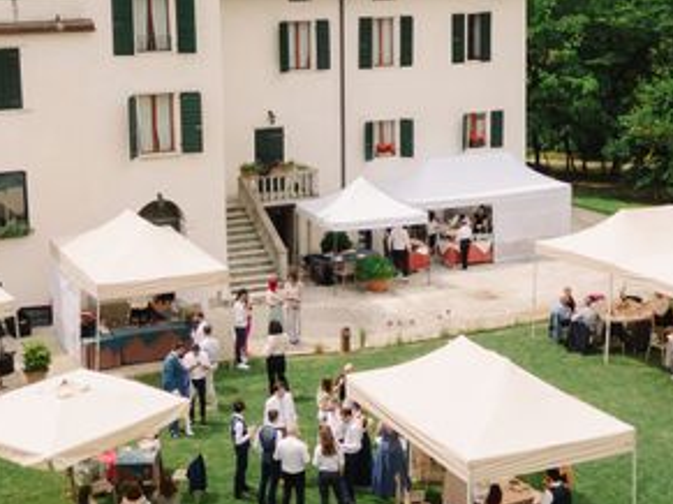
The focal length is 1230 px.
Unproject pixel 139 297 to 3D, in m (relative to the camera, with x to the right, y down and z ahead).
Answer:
(-4.00, 0.91, 25.74)

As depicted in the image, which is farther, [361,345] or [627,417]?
[361,345]

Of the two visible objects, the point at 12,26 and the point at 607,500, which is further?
the point at 12,26

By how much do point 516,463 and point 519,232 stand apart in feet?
61.7

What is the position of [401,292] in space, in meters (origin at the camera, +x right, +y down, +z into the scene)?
(1.63, 1.01, 30.86)

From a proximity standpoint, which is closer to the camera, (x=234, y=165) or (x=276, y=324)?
(x=276, y=324)

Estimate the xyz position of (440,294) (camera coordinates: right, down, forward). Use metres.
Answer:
(2.59, 1.06, 30.60)

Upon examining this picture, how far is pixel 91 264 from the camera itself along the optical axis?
970 inches

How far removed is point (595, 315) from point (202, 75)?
35.2 feet

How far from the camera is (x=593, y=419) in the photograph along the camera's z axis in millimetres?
16725

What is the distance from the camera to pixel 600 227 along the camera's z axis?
2648 cm

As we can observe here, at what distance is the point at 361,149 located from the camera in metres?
34.4

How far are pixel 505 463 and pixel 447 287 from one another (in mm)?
15635

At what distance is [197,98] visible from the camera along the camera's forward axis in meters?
28.9

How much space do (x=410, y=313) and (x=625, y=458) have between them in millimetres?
9611

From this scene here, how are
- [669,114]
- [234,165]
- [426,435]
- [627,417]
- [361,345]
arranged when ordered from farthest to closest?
[669,114]
[234,165]
[361,345]
[627,417]
[426,435]

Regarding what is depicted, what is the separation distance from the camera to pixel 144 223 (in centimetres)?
2566

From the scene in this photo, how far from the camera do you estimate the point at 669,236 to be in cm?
2581

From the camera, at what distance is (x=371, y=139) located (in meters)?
34.6

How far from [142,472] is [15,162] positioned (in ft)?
36.5

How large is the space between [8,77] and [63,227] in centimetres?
355

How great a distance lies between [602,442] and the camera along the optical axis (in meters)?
16.4

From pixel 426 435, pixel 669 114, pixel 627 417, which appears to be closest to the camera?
pixel 426 435
